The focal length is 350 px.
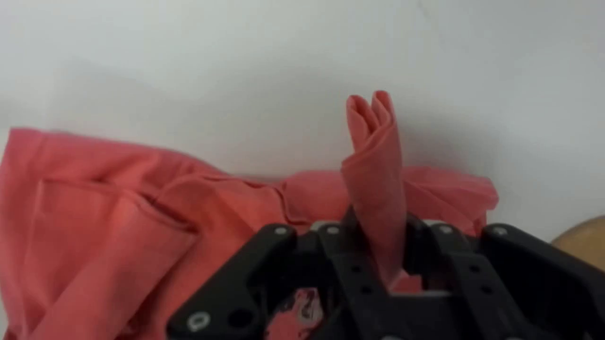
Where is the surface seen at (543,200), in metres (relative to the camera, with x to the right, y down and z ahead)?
(0.202, 0.025, 0.293)

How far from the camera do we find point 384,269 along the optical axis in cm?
9.7

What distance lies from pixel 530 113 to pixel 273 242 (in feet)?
0.78

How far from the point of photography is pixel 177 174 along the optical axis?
22.3 cm

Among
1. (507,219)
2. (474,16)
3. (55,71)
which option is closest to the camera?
(55,71)

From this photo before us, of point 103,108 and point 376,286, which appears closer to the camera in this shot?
point 376,286

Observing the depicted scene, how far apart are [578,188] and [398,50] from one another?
0.20m

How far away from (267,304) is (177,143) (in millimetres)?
162

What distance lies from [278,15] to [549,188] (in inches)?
10.17

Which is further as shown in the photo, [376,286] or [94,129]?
[94,129]

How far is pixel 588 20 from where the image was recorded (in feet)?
0.78

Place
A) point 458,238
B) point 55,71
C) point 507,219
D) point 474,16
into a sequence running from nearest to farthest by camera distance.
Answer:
point 458,238, point 55,71, point 474,16, point 507,219

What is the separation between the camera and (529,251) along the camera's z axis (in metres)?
0.11

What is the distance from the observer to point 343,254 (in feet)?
0.35

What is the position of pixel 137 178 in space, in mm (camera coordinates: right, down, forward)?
(-101, 5, 211)

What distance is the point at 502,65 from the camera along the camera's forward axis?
242 mm

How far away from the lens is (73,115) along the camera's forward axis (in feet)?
0.71

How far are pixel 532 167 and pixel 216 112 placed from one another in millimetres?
247

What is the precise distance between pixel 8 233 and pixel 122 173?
6.8 cm

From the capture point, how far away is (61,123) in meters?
0.22

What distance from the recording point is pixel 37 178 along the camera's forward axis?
199 millimetres

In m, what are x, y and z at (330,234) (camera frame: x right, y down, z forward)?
(0.009, 0.023, 0.124)

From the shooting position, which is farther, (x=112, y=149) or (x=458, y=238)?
(x=112, y=149)
